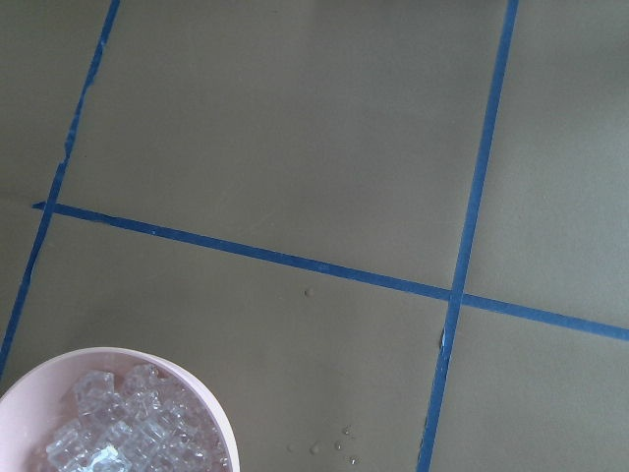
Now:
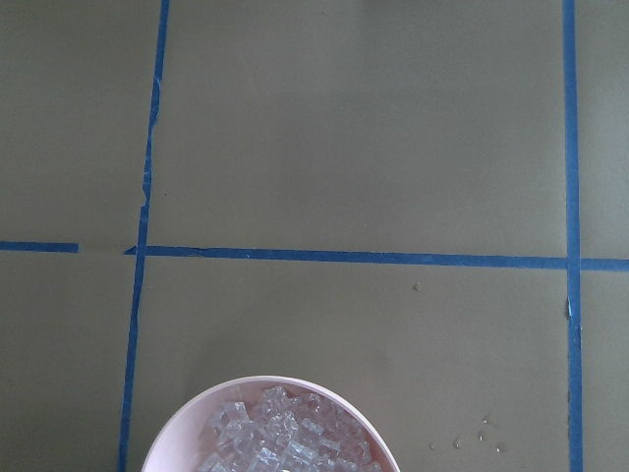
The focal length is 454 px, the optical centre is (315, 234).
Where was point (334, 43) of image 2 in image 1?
[280, 43]
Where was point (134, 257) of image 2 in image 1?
[41, 212]
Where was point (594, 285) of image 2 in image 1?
[470, 321]
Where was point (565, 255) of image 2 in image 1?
[450, 287]
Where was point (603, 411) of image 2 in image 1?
[454, 441]
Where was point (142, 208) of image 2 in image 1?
[59, 165]
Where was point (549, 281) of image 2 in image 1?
[430, 309]
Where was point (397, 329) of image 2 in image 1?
[281, 330]
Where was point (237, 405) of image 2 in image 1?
[106, 376]
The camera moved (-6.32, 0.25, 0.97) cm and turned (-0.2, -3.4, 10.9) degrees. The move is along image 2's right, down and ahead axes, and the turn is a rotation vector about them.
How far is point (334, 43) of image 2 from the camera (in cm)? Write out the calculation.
In image 1: (280, 43)
Lens distortion: small
Without the rotation = (280, 43) rotated by (0.2, 3.4, -10.9) degrees = (271, 50)
Disparity in x = 271 - 334 = -63 px
Pixels from centre = 271 - 315 = -44 px
Depth = (focal length * move right - pixels from centre * move ahead) / disparity = (454 * (-6.32) - (-44) * 0.97) / (-63) = (-2869.28 - (-42.68)) / (-63) = -2826.6 / (-63) = 44.9 cm
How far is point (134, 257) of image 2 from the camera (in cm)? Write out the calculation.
In image 1: (41, 212)
Lens distortion: small
Without the rotation = (41, 212) rotated by (0.2, 3.4, -10.9) degrees = (77, 259)
Disparity in x = 77 - 134 = -57 px
Pixels from centre = 77 - 315 = -238 px
Depth = (focal length * move right - pixels from centre * move ahead) / disparity = (454 * (-6.32) - (-238) * 0.97) / (-57) = (-2869.28 - (-230.86)) / (-57) = -2638.42 / (-57) = 46.3 cm
